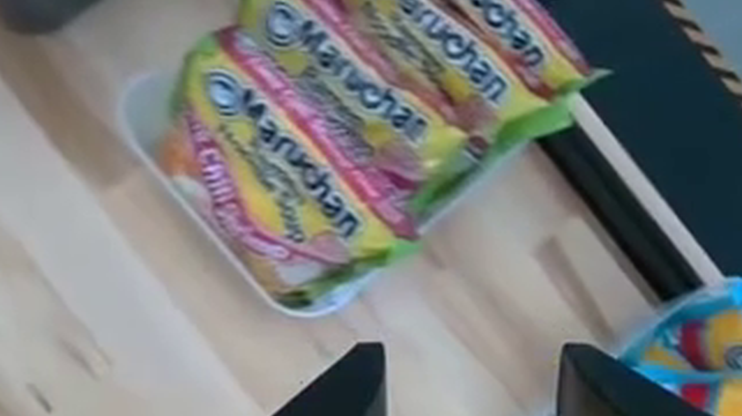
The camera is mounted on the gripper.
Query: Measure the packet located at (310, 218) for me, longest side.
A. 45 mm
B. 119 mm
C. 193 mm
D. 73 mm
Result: B. 119 mm
